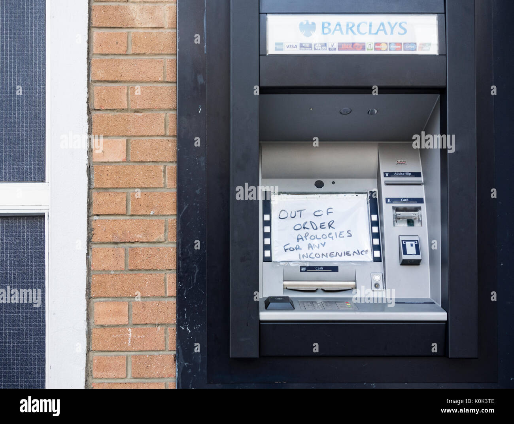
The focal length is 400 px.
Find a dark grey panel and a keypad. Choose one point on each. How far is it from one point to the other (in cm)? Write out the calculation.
Dark grey panel: at (352, 70), depth ≈ 112.0 cm
Keypad: at (325, 305), depth ≈ 117.5 cm
Difference in the image plane ≈ 67.9 cm
Depth difference = 117.5 - 112.0 = 5.5 cm
Distance = √(difference in the image plane² + depth difference²) = √(67.9² + 5.5²) = 68.1 cm
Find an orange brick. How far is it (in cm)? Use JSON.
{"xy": [127, 339], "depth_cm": 118.4}
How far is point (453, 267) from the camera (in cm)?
112.3
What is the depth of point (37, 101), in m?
1.21
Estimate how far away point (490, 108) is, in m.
1.18
